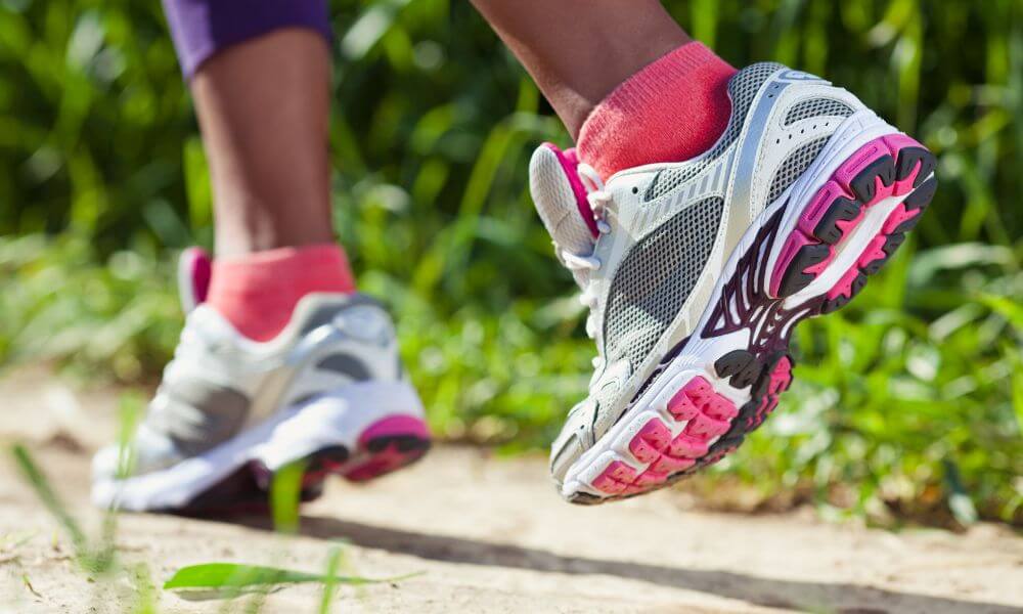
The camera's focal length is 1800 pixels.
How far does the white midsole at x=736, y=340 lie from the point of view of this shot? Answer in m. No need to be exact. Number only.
0.85
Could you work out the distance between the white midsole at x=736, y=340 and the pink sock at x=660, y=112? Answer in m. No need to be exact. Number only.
0.12
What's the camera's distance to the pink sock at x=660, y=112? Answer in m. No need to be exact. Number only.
0.87
